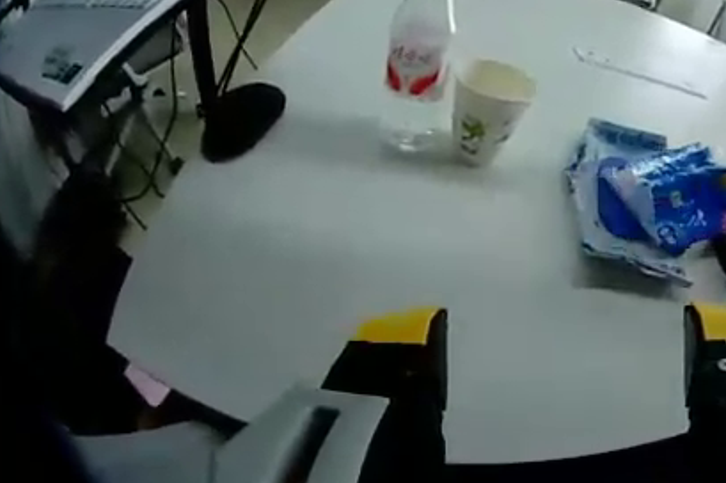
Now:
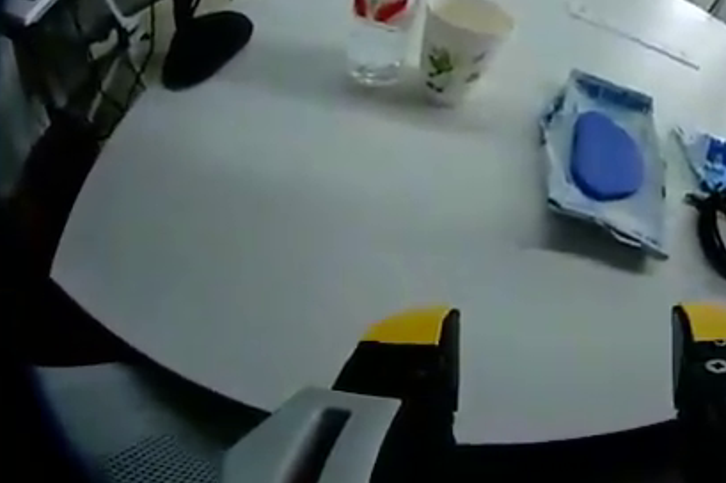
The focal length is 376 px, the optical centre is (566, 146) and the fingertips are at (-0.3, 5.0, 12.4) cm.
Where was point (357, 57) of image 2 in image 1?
[392, 126]
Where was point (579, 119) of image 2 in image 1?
[601, 165]
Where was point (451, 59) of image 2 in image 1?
[483, 125]
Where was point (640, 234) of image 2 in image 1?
[665, 266]
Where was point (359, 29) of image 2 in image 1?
[393, 101]
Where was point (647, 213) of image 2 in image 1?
[670, 246]
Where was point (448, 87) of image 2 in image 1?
[481, 149]
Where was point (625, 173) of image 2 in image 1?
[647, 210]
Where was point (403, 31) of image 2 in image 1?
[435, 101]
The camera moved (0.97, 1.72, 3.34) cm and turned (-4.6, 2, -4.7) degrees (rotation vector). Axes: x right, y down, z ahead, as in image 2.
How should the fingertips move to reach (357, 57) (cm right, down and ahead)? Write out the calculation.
Same point in image 1: (392, 126)
Lens distortion: too large to triangulate
Depth ~ 26.5 cm
Right of the camera ~ -17.0 cm
Down from the camera ~ -7.2 cm
From the fingertips = (right, down, depth) - fingertips = (-17.0, -7.2, 26.5) - (-0.3, 5.0, 12.4) = (-16.7, -12.2, 14.1) cm
Is that point where the fingertips would close? no
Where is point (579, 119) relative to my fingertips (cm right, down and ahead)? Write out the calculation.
Same point in image 1: (601, 165)
Lens distortion: small
Without the rotation = (601, 165) rotated by (4.6, -2, 4.7) degrees = (587, 137)
Shift in y = 137 - 119 = 18 px
Pixels from centre = 137 - 146 = -9 px
Depth = (focal length * move down - pixels from centre * move ahead) / shift = (376 * 1.72 - (-9) * 3.34) / 18 = (646.72 - (-30.06)) / 18 = 676.78 / 18 = 37.6 cm
Right of the camera = (x - centre x) * depth / focal length = (579 - 566) * 37.6 / 376 = 1.3 cm
Down from the camera = (y - centre y) * depth / focal length = (119 - 146) * 37.6 / 376 = -2.7 cm
From the fingertips = (right, down, depth) - fingertips = (1.3, -2.7, 37.6) - (-0.3, 5.0, 12.4) = (1.6, -7.7, 25.2) cm
Is that point where the fingertips would close? no
